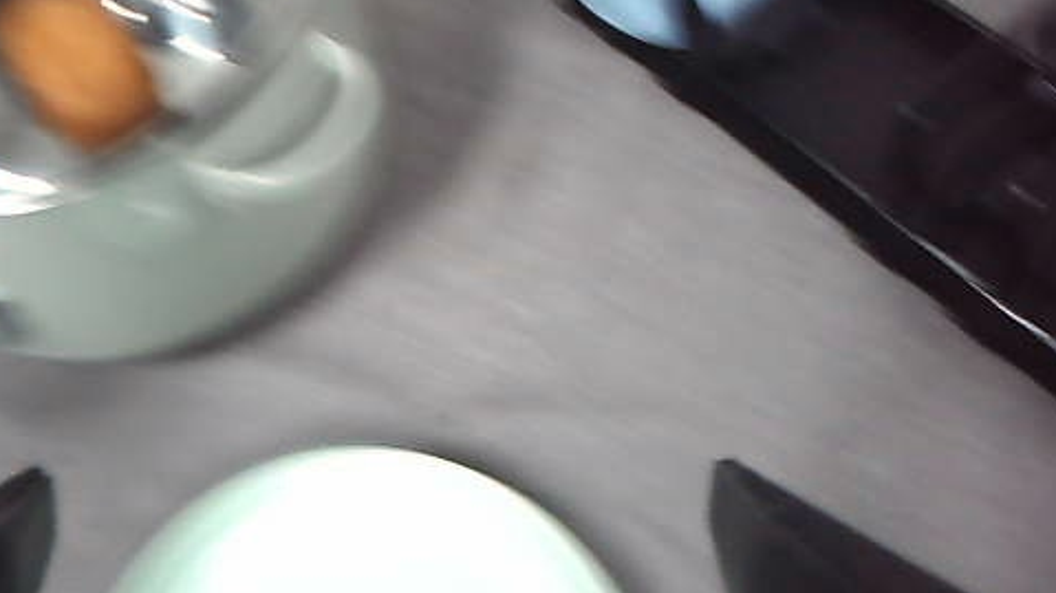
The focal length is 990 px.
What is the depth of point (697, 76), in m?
0.458
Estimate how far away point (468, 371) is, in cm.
42.3
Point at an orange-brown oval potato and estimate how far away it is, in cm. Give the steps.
Position in the image: (78, 62)
Opposite edges: (24, 92), (125, 28)
Size in pixels = √((125 − 24)² + (92 − 28)²) = 120 px
Physical size ≈ 5.2 cm
Distance = focal length × physical size ÷ size in pixels = 990 × 5.2 ÷ 120 = 42.9 cm
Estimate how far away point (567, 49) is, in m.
0.503
